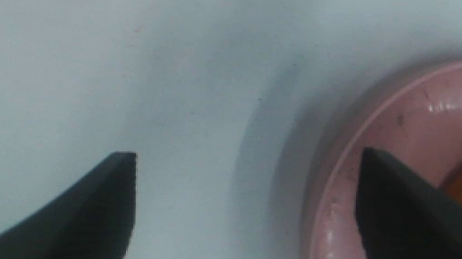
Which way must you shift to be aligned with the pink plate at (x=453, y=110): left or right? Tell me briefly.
Right for the pink plate.
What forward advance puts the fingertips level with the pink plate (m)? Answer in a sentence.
That'd be 0.137 m.
